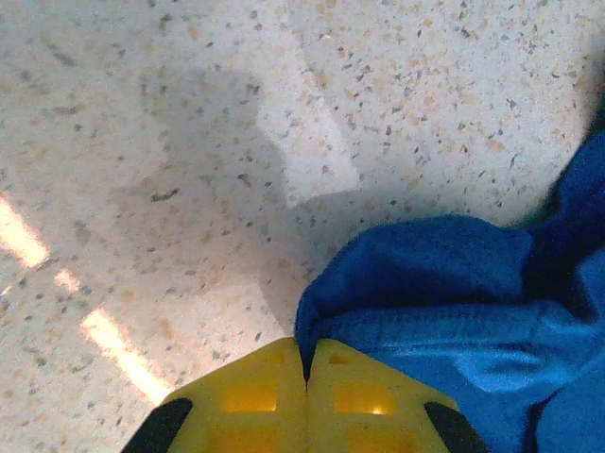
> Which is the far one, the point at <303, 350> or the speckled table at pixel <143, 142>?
the speckled table at pixel <143, 142>
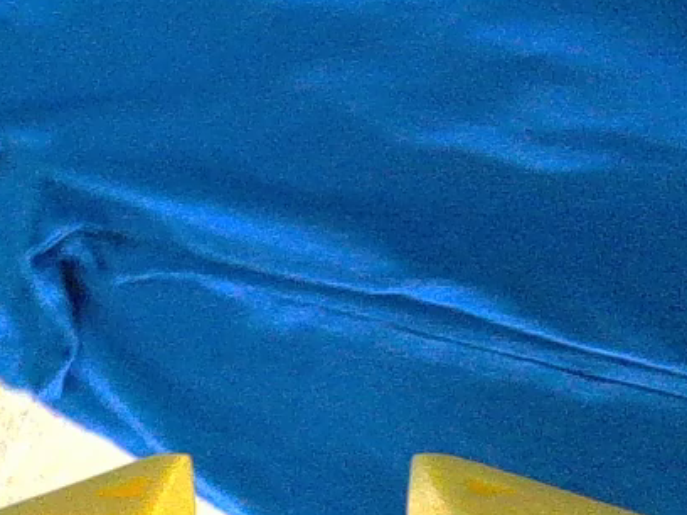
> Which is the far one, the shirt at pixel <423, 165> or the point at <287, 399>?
the point at <287, 399>
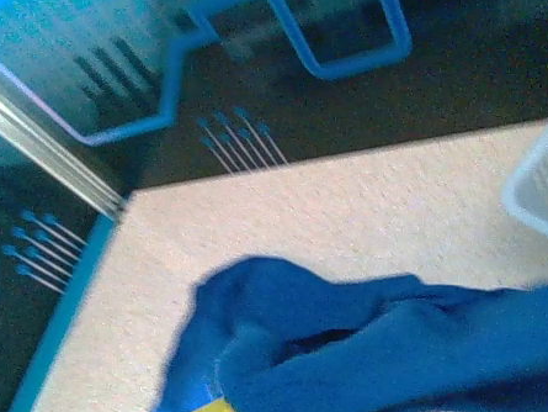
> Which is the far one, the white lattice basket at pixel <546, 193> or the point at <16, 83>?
the point at <16, 83>
